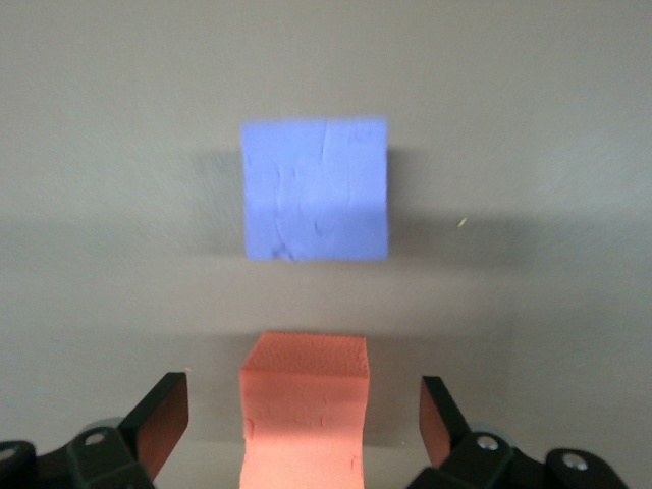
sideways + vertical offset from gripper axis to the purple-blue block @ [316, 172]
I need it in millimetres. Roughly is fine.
Move the gripper 5mm to the right and 94mm up.
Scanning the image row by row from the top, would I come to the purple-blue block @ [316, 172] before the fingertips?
Yes.
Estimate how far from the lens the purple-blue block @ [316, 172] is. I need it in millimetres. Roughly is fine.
It's 166mm away.
